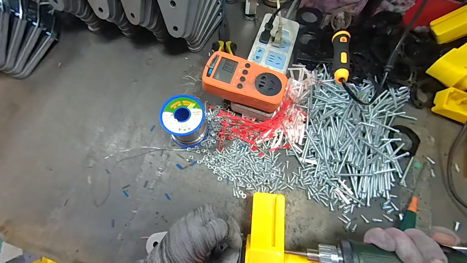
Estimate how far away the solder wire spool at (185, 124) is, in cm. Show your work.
Edges: (184, 94), (184, 147)
Physical size ≈ 8.7 cm
Apparent size = 147 - 94 = 53 px
Focal length ≈ 200 px
Depth = focal length * physical size / apparent size = 200 * 8.7 / 53 = 32.8 cm
